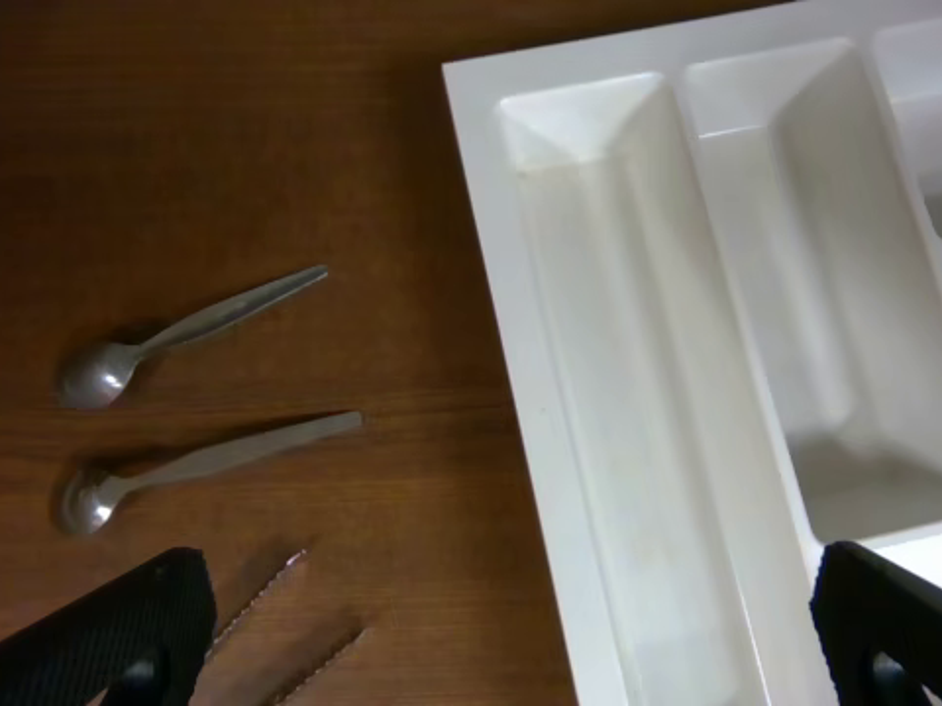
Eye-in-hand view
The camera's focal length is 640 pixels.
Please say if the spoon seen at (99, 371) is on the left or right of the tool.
left
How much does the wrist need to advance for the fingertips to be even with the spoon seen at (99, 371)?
about 0.172 m
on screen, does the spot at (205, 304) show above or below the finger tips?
above
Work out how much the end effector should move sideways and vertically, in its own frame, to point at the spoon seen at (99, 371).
left 0.182 m; down 0.055 m
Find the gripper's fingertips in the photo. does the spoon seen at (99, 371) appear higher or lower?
higher
